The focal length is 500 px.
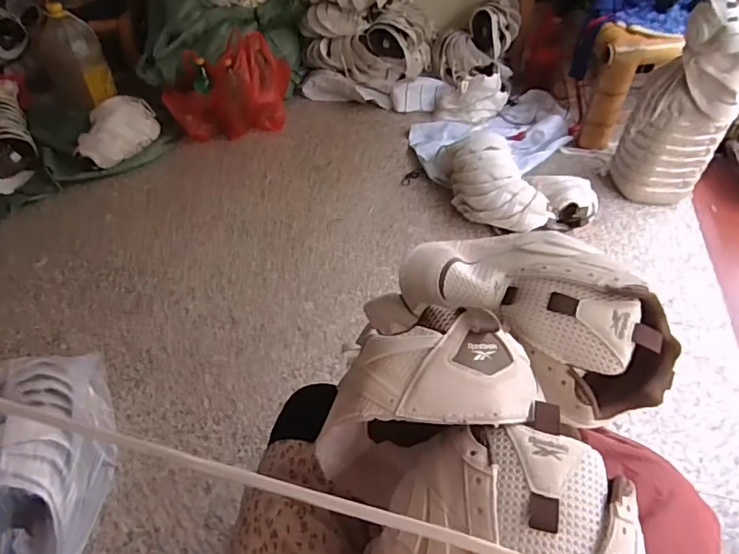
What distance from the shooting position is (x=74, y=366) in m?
0.824

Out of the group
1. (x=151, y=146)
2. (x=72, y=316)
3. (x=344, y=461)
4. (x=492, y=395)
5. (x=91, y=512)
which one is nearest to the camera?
(x=492, y=395)

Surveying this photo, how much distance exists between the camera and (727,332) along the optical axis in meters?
1.117

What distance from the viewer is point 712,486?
0.870 m

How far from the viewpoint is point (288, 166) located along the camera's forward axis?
4.986ft

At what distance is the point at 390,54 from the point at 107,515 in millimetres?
1694

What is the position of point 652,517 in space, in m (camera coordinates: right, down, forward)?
(0.234, 0.201, 0.442)

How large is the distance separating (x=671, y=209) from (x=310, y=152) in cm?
101.3

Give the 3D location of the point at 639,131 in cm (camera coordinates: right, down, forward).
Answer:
(66.8, -36.3, 132.0)

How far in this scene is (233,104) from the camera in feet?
5.256

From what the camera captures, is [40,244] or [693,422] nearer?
[693,422]

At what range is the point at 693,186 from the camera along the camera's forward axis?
1.365 meters

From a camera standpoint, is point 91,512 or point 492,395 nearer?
point 492,395

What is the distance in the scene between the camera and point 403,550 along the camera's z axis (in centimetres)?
30.8

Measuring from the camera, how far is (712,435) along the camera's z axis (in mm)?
931

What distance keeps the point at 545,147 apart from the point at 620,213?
1.058 feet

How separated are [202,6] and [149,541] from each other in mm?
1596

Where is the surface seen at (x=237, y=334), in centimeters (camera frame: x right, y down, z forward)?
(-28.8, 12.4, 106.6)

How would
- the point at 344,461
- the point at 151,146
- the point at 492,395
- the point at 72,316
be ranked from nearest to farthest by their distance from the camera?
1. the point at 492,395
2. the point at 344,461
3. the point at 72,316
4. the point at 151,146

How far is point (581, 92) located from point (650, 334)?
4.898ft

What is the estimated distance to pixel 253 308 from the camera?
3.672ft

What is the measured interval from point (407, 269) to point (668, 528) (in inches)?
11.92

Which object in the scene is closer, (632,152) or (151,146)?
(632,152)
